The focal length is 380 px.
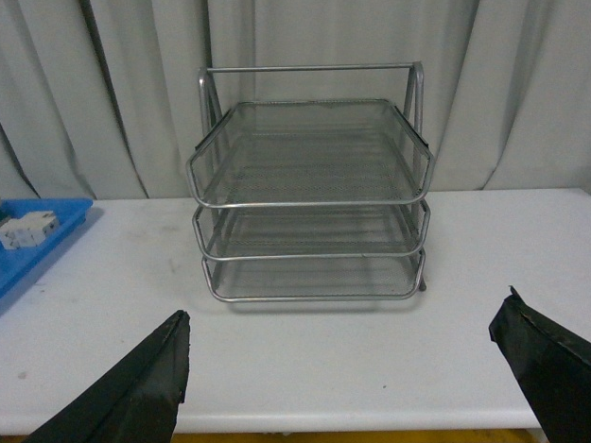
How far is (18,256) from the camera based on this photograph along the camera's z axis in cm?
59.6

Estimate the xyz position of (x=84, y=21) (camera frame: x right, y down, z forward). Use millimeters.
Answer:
(-322, -306, 577)

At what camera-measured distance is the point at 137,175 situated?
713 millimetres

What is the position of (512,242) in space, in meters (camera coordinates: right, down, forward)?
(0.342, 0.033, 0.588)

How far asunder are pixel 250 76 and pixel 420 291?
42.8 centimetres

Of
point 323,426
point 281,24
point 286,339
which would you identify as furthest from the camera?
point 281,24

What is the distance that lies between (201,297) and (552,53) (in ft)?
2.028

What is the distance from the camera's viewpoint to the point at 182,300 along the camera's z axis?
49.6cm

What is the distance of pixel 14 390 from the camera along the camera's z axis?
1.277 feet

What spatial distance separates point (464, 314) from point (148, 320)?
0.392m

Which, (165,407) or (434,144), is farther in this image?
(434,144)

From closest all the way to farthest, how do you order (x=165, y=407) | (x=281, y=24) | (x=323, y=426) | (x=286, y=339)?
(x=165, y=407)
(x=323, y=426)
(x=286, y=339)
(x=281, y=24)

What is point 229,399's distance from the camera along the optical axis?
14.50 inches

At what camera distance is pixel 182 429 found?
0.354 meters

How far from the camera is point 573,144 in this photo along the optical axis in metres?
0.652

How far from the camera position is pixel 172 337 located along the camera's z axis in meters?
0.087

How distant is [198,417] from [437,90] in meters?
0.588

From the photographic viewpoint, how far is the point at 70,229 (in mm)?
639

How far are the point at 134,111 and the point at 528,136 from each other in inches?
26.60

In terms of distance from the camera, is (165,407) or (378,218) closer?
(165,407)

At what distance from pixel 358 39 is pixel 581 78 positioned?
35.6cm

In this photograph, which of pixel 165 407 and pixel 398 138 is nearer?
pixel 165 407

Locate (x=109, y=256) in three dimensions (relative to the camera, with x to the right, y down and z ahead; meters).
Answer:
(-0.293, 0.055, 0.590)
